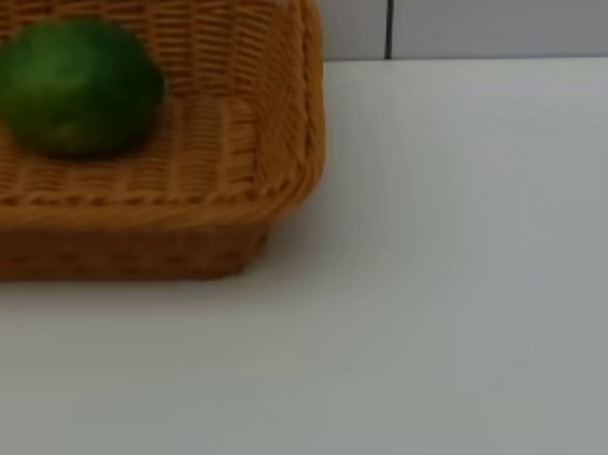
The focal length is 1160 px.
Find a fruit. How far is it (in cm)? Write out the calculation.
Pixel: (71, 83)
Edge pixels: (73, 18), (73, 157)
Size in pixels = 157 - 18 = 139 px
Actual size ≈ 6.9 cm
Depth = focal length · actual size / size in pixels = 1160 · 6.9 / 139 = 57.6 cm
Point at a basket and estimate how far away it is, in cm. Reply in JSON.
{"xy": [12, 245], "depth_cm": 52.4}
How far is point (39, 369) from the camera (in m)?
0.521
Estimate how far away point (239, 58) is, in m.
0.652
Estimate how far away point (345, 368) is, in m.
0.523
